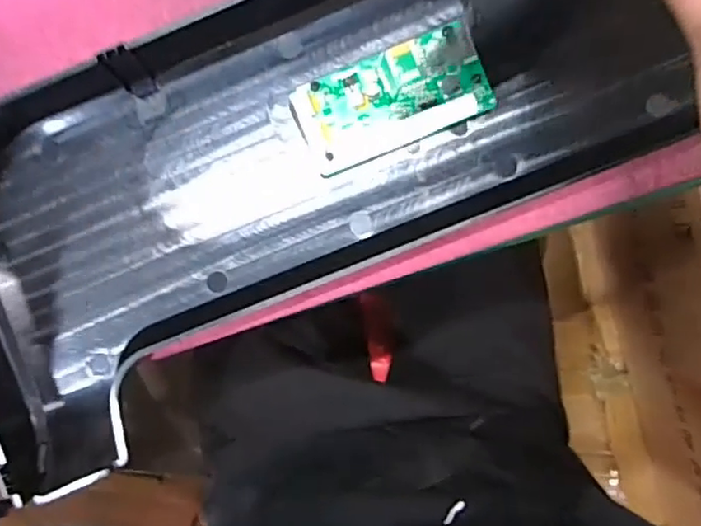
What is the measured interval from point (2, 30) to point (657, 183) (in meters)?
0.359

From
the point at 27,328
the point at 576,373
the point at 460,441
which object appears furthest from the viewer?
the point at 576,373

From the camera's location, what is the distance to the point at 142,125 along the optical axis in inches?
12.90

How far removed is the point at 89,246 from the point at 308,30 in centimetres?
16.3

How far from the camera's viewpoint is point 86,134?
1.071 ft

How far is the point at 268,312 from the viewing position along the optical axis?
13.10 inches

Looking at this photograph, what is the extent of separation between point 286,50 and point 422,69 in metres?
0.071

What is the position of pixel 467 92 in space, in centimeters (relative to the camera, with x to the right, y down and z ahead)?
(5.8, -8.5, 32.9)

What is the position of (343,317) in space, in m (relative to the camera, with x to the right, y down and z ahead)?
(-0.008, 0.053, 0.607)

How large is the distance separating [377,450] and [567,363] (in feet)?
1.755

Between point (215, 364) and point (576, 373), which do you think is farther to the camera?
point (576, 373)

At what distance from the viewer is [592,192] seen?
0.342 m

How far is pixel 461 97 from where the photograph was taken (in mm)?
329

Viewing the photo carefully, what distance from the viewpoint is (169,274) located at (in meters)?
0.328

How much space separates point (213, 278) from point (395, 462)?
0.223 metres

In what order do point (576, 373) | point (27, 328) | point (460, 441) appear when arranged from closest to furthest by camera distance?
point (27, 328)
point (460, 441)
point (576, 373)

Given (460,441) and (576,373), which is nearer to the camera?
(460,441)

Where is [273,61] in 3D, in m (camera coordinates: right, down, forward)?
(-0.041, -0.106, 0.333)

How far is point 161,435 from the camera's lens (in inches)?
43.78

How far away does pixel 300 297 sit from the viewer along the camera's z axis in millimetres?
333

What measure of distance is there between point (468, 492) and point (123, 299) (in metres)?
0.269

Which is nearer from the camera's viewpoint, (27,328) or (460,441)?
(27,328)

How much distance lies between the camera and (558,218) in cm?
34.0
